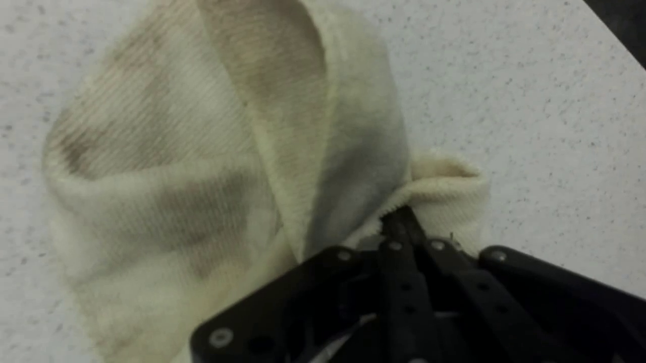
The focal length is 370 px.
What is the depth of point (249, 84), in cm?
14.1
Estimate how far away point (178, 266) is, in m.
0.154
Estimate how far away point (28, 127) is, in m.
0.126
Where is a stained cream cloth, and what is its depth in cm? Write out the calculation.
Location: (217, 191)
Edge pixels: (51, 224), (397, 98)
Size in pixels = √((397 - 51)² + (224 - 98)²) = 368 px
True size ≈ 13.9 cm
Distance from the camera = focal length × true size / size in pixels = 370 × 13.9 / 368 = 14.0 cm
